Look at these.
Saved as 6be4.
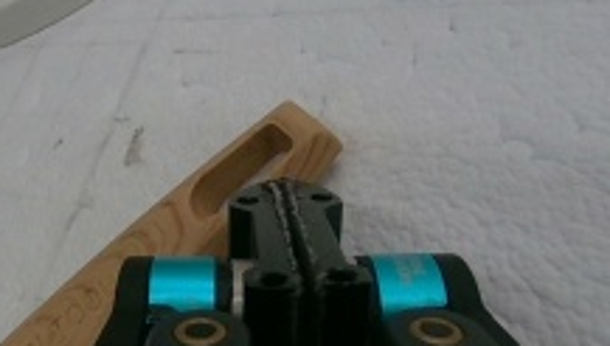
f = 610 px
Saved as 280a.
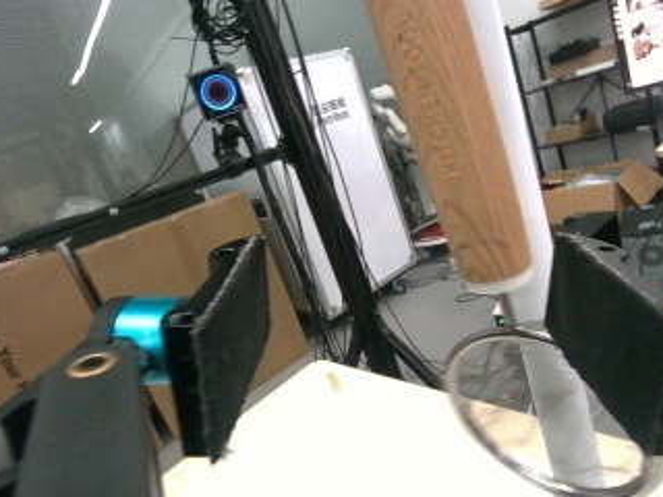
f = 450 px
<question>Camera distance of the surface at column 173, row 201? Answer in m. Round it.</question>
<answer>~2.12 m</answer>
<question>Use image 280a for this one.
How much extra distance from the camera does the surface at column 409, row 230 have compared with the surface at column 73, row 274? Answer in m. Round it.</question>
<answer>~0.89 m</answer>
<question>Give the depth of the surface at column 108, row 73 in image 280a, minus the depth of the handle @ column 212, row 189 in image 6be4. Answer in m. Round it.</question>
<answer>2.39 m</answer>
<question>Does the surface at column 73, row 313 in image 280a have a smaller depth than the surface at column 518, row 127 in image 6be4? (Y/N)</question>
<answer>N</answer>
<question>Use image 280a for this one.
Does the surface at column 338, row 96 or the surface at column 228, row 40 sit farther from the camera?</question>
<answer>the surface at column 338, row 96</answer>
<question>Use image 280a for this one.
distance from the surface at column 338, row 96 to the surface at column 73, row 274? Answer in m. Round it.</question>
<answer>~1.47 m</answer>
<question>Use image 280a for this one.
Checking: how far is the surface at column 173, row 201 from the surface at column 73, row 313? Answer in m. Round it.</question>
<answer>~0.64 m</answer>
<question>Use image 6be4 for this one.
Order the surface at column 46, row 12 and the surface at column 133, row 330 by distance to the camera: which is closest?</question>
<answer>the surface at column 133, row 330</answer>
